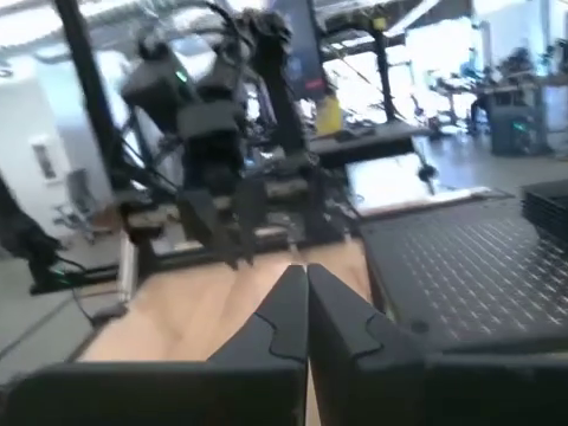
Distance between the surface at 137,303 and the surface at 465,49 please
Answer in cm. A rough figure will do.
Just about 499 centimetres.
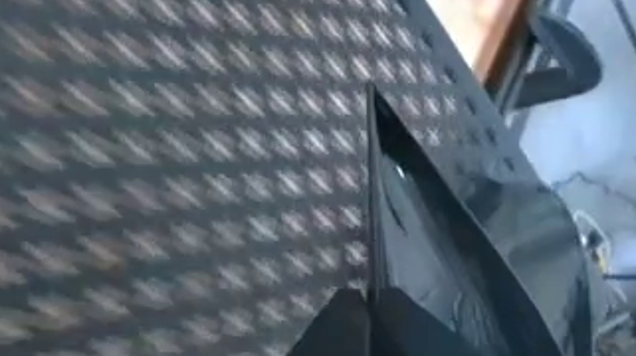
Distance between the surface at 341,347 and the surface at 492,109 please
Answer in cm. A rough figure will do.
Just about 19 centimetres.
